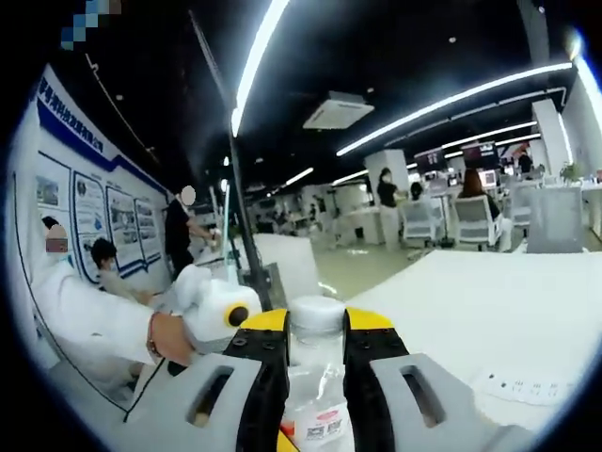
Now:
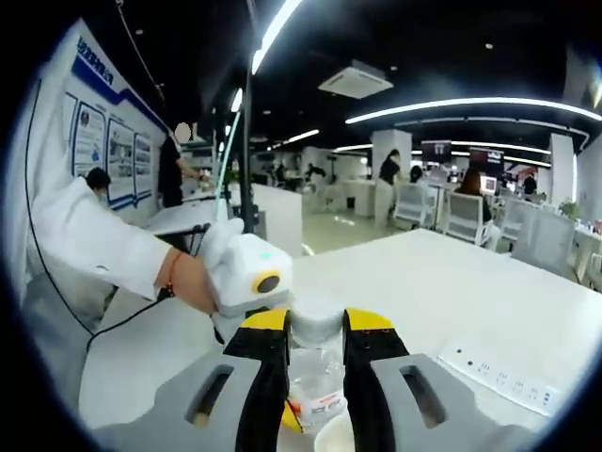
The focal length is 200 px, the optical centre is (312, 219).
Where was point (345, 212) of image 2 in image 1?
[356, 244]
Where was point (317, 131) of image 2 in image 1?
[311, 169]
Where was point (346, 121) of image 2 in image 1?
[337, 154]
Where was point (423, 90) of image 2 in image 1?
[403, 104]
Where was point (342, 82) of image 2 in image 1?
[325, 116]
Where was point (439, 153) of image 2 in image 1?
[434, 162]
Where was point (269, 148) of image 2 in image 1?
[269, 194]
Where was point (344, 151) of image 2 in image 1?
[342, 182]
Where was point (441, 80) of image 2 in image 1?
[417, 89]
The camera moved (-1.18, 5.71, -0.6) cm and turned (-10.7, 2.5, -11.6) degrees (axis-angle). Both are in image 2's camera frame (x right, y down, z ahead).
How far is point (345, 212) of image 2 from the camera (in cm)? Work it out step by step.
Match in image 1: (356, 244)
Lens distortion: small
Corrected for the turn = (356, 244) rotated by (10.7, -2.5, 11.6) degrees = (345, 214)
Shift in y = 214 - 212 = 2 px, too small to triangulate
Estimated depth ≈ 474.3 cm
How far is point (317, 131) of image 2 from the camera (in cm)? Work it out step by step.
Match in image 1: (311, 169)
Lens distortion: too large to triangulate
Estimated depth ≈ 529.7 cm
